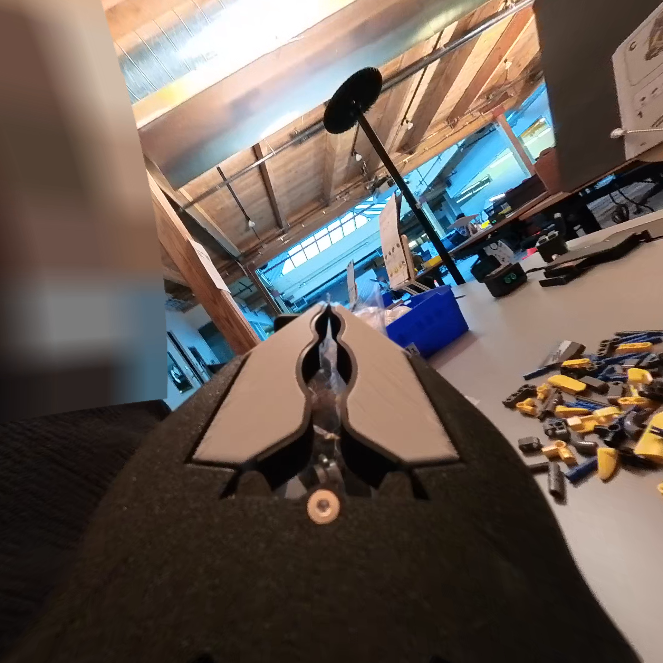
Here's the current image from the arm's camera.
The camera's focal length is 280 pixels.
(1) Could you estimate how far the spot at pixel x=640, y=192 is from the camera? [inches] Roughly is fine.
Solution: 141
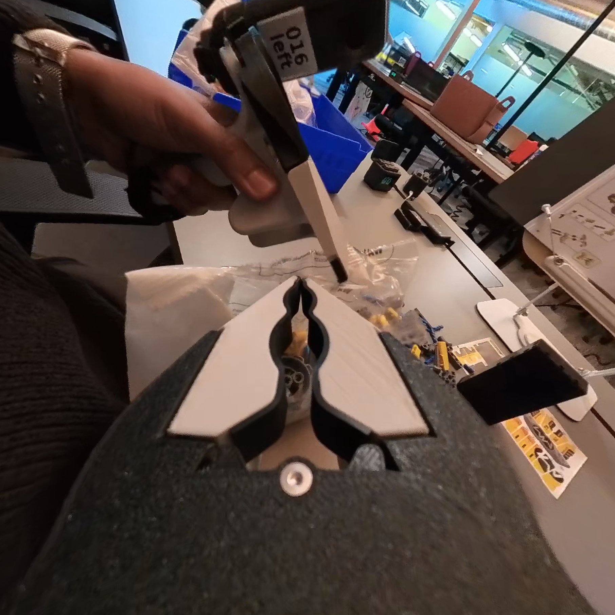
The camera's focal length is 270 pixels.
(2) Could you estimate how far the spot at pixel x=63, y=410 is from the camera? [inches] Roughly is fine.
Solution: 5
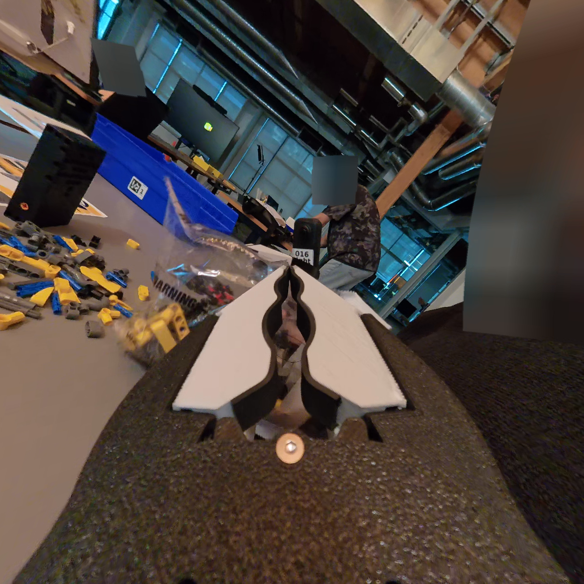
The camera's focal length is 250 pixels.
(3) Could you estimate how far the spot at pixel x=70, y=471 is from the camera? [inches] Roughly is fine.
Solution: 5
